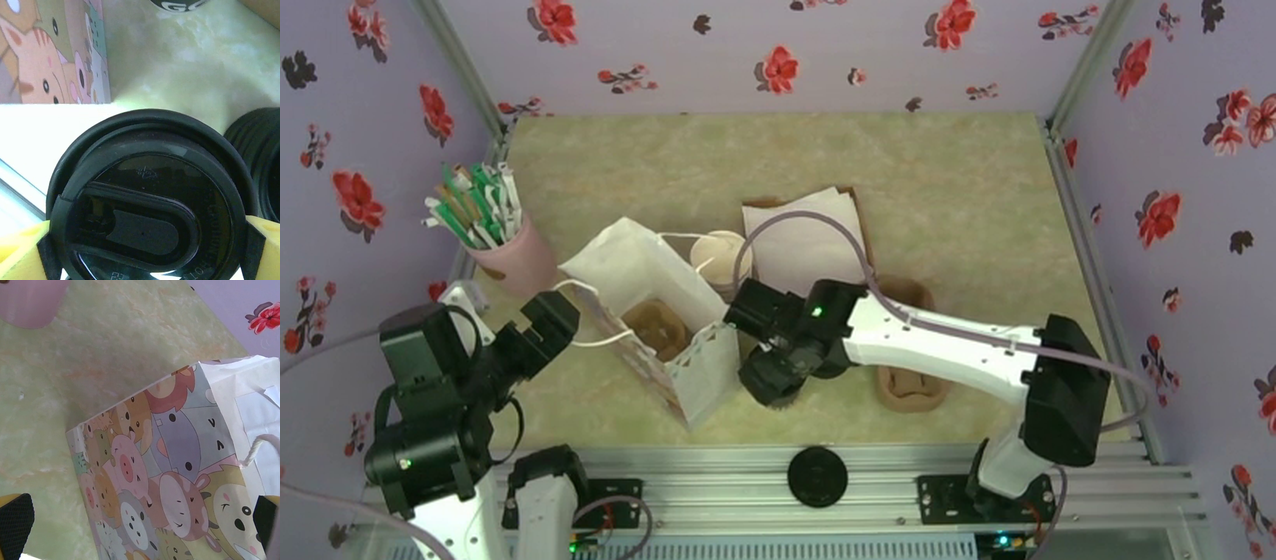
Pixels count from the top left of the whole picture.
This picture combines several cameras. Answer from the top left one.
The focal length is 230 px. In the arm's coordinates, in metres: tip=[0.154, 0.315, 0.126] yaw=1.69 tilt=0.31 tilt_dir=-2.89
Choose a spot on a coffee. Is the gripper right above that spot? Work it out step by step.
Coffee: at (150, 175)
Going straight down, the gripper lands at: (150, 229)
Error right in the image ≈ 0.001 m
Error up in the image ≈ 0.025 m
Image right, in the arm's axes = (cos(yaw), sin(yaw)) = (cos(1.69), sin(1.69)) = (-0.119, 0.993)
Image up, in the arm's axes = (-sin(yaw), cos(yaw)) = (-0.993, -0.119)
Move = error right · image right + error up · image up = 0.001 · (-0.119, 0.993) + 0.025 · (-0.993, -0.119) = (-0.025, -0.002) m
Goal = tip + move = (0.154, 0.315) + (-0.025, -0.002) = (0.129, 0.313) m
Distance to move = √((-0.025)² + (-0.002)²) = 0.025 m
Lined up (within 0.02 m)? 0.025 ≥ 0.02, so no
